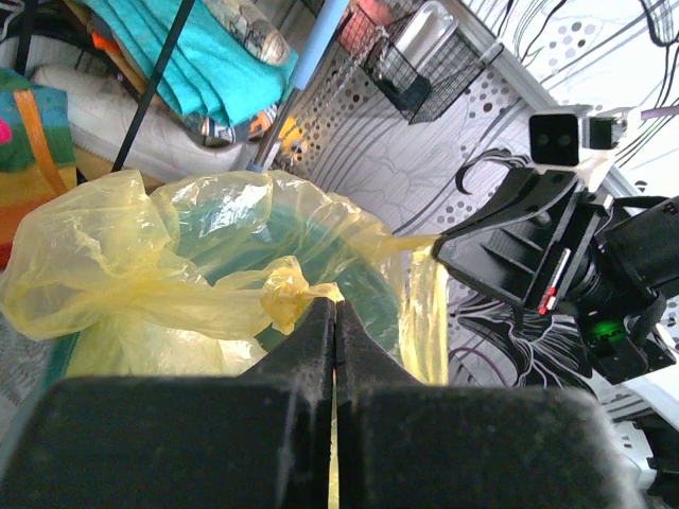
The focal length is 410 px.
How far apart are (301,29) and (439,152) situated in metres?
0.381

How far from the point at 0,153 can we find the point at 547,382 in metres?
0.972

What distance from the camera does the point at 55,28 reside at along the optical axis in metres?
0.572

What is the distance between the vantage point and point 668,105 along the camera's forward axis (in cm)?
59.5

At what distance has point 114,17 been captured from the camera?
0.429 metres

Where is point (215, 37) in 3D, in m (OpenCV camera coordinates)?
(-0.147, -0.268, 0.488)

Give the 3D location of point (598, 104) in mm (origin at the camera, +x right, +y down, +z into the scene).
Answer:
(411, -248, 642)

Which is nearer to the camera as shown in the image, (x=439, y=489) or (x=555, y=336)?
(x=439, y=489)

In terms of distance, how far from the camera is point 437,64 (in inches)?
27.95

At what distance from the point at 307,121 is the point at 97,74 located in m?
0.442

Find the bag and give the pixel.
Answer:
(159, 255)

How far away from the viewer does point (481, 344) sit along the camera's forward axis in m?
0.883

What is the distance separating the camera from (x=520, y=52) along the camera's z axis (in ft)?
2.216

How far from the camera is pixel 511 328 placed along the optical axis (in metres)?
0.836

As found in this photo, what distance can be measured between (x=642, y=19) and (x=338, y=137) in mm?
548

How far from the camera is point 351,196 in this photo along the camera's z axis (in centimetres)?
93.7

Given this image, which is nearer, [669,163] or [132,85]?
[132,85]

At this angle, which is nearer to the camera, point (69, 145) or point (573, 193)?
point (573, 193)
